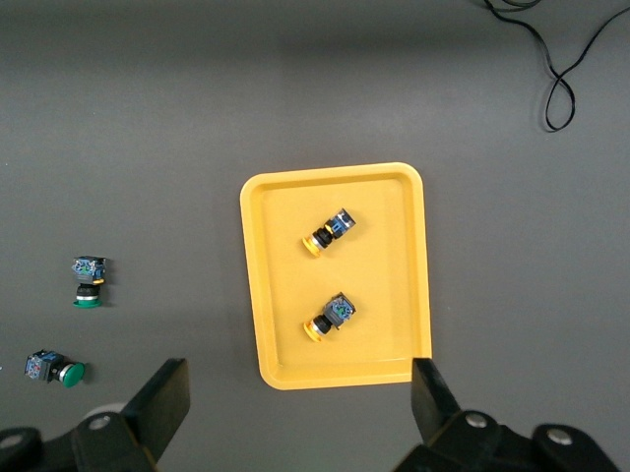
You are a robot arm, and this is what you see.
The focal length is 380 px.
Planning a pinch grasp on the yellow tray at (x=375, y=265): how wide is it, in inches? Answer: 10.4
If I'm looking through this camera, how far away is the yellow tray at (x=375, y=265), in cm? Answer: 59.1
